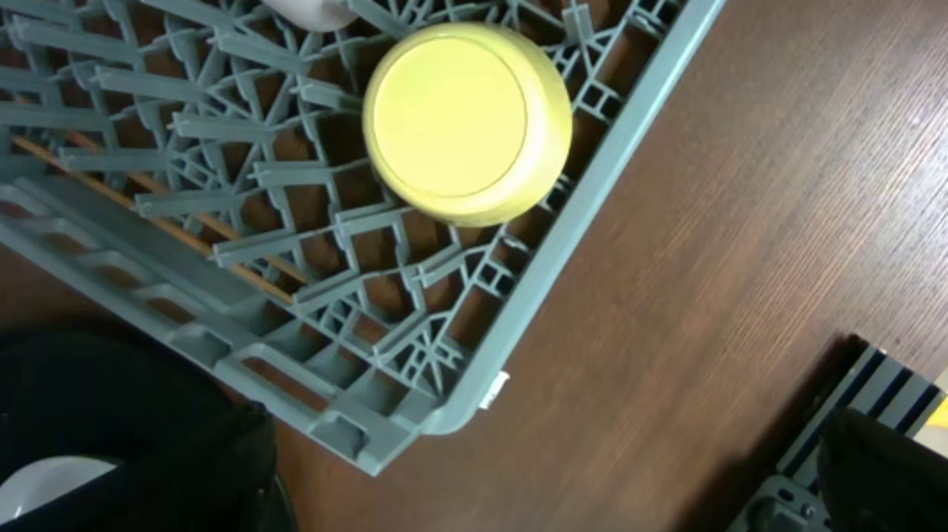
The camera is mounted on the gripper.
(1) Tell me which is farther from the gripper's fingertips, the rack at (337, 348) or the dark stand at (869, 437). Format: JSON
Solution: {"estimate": "rack"}
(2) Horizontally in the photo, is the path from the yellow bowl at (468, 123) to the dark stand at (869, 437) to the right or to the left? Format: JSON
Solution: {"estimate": "right"}
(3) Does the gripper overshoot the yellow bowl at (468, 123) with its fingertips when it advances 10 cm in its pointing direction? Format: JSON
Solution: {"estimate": false}
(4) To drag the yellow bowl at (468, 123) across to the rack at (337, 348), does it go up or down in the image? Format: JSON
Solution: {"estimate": "down"}
